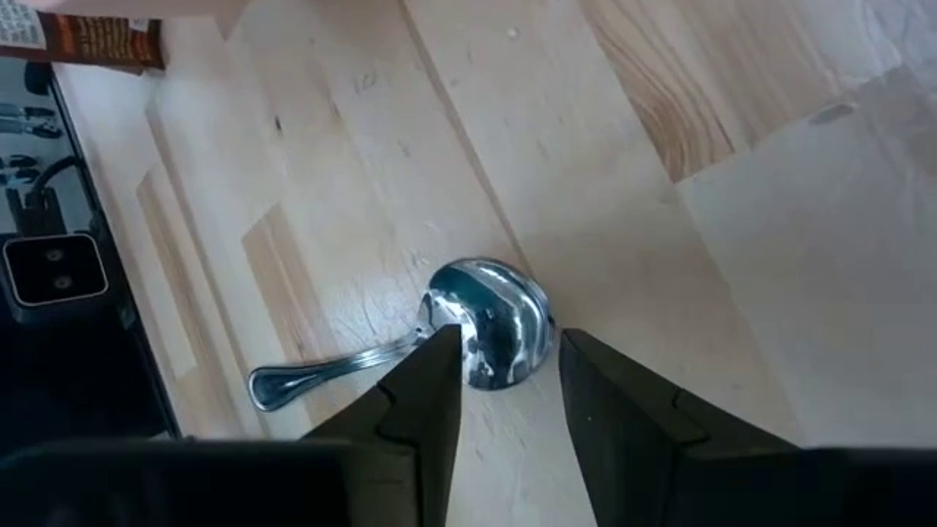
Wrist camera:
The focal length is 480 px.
For the fingers to line up with the spoon at x=491, y=325, the hand should shift 0.4 centimeters to the left.
